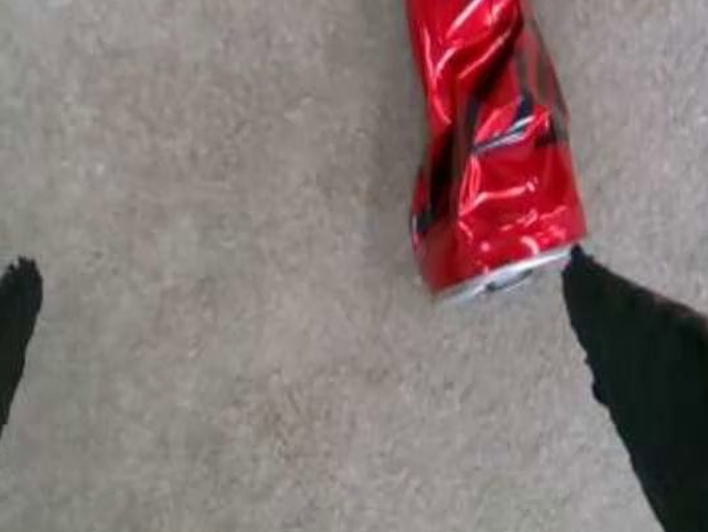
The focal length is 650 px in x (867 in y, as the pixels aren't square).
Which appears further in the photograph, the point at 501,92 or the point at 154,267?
the point at 154,267

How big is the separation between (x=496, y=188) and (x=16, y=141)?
0.179 meters

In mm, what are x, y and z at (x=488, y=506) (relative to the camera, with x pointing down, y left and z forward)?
(74, -53, 276)

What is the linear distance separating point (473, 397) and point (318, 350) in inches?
2.49

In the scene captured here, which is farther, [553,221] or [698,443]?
[553,221]

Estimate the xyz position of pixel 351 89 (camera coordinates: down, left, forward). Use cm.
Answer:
(-4.9, 0.2, 24.6)

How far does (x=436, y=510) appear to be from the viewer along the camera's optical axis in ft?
0.901

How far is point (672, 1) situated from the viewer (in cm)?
24.9

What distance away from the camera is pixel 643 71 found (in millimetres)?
253

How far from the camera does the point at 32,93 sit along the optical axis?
0.778 feet

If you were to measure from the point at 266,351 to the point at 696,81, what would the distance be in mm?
174

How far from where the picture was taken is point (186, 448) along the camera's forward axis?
263 millimetres

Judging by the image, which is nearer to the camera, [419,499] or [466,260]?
[466,260]

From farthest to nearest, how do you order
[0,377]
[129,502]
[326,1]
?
[129,502], [326,1], [0,377]

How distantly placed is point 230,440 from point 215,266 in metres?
0.056

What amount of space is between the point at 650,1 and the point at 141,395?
0.221m

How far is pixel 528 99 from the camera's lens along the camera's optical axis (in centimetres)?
20.6

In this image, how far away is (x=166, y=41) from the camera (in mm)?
238

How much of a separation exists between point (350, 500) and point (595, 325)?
168mm

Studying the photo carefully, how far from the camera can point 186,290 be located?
253 mm

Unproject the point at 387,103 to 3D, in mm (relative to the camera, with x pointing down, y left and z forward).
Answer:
(-45, -11, 247)

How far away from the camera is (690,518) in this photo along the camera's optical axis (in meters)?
0.102

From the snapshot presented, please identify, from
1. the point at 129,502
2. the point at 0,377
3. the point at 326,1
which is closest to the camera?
the point at 0,377
